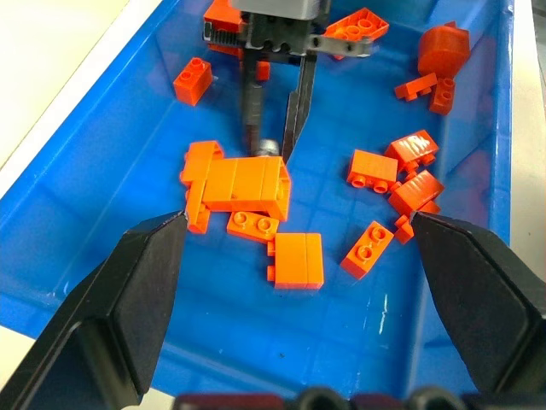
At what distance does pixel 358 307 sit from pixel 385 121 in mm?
144

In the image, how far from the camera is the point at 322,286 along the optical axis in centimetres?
19.5

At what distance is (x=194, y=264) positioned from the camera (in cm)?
19.7

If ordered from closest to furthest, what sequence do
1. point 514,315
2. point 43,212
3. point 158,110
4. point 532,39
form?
point 514,315
point 43,212
point 158,110
point 532,39

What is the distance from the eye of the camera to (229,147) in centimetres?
23.6

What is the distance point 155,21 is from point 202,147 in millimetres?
85

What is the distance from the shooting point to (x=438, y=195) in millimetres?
217

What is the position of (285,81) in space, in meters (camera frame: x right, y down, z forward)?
(0.009, -0.099, 0.267)

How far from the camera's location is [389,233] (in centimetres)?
19.6

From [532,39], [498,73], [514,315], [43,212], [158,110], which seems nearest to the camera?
[514,315]

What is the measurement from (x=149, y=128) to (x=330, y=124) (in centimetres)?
13.0

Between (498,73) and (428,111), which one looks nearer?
(498,73)

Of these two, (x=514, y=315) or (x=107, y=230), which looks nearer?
(x=514, y=315)

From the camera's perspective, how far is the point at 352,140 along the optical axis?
247 millimetres

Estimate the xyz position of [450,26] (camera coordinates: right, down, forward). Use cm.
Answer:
(14.9, -15.2, 28.1)

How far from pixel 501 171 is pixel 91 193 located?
223 mm

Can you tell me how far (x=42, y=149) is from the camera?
0.164 m

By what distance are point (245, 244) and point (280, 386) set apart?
79 millimetres

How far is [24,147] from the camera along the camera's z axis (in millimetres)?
233

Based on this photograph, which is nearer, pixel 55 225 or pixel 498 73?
pixel 55 225

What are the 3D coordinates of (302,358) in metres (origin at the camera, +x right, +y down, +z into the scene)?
(0.015, 0.081, 0.177)

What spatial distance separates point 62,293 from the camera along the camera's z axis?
18.8cm

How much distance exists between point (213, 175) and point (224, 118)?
6.4 centimetres
